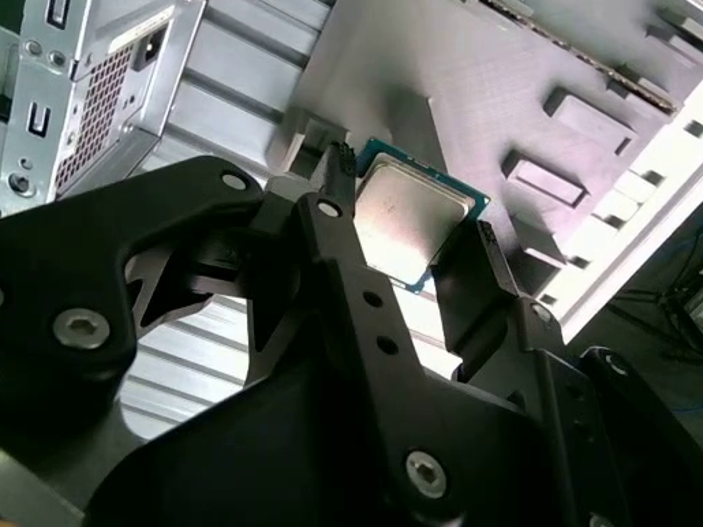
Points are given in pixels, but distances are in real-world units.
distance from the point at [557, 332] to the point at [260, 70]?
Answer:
27.1 cm
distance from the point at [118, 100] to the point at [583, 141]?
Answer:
27.8 cm
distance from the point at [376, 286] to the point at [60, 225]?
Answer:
4.9 cm
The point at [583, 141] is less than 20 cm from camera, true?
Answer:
No
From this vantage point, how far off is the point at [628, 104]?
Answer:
32.7 cm
